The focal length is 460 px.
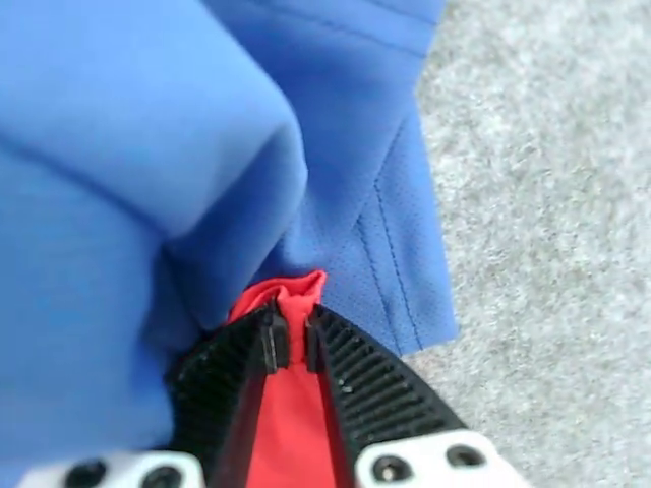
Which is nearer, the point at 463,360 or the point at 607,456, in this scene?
the point at 463,360

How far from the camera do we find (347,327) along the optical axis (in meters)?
0.11

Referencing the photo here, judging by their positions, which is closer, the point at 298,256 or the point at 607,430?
the point at 298,256

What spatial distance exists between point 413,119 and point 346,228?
0.03m

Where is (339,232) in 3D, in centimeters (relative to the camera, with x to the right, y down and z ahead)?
(0.6, -0.2, 12.0)

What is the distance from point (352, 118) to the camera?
10.5 centimetres

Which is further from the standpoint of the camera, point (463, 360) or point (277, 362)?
point (463, 360)

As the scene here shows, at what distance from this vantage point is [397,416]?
8.5 centimetres

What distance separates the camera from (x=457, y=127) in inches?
4.56

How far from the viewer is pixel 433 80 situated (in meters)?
0.11

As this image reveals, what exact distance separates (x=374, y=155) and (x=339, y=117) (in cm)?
1.3

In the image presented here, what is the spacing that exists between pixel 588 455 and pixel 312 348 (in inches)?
4.65

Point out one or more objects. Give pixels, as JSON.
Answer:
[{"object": "loose blue shirt", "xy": [154, 153]}]

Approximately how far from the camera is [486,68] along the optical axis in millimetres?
112

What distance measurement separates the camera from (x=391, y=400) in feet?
0.29

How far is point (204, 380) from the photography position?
93mm

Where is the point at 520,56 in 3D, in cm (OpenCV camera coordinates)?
(4.9, -4.4, 11.2)

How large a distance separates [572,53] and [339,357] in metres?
0.09
